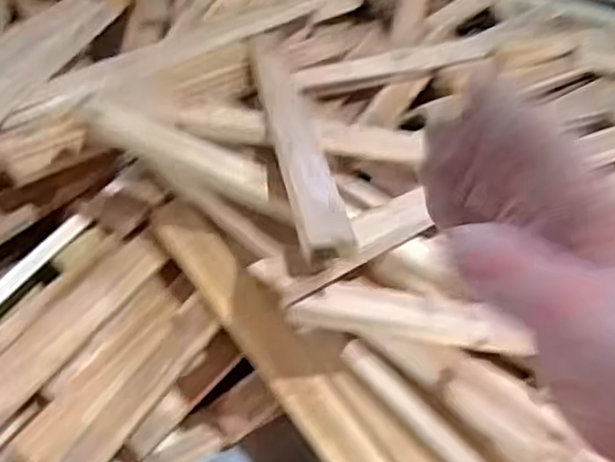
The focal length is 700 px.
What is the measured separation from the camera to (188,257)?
67.7cm

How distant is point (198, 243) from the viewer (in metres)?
0.674

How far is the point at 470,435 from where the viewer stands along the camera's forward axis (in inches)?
22.32

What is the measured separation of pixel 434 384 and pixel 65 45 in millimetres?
605

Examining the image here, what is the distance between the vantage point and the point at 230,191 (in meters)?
0.654

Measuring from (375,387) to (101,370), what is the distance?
9.53 inches

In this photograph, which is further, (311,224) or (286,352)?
(286,352)

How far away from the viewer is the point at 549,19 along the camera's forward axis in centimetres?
131.2

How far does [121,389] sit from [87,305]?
100 mm

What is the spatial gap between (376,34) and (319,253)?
0.677 metres

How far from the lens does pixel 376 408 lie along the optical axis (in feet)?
1.978

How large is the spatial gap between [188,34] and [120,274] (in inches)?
15.22

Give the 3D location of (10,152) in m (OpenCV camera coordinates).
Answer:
(-0.301, -0.080, 0.695)

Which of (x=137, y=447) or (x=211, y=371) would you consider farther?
(x=211, y=371)

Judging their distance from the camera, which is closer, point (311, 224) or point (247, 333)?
point (311, 224)

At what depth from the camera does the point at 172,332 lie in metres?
0.644

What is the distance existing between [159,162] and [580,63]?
80.9cm

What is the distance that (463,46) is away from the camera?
43.07 inches

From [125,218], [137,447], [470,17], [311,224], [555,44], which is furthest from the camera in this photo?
[470,17]

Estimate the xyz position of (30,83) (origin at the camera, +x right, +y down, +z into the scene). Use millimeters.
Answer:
(-312, -166, 774)

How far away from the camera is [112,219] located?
719 mm

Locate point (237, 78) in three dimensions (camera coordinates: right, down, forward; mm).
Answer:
(-89, -192, 876)

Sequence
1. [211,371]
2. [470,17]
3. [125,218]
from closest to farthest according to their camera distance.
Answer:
[211,371] < [125,218] < [470,17]
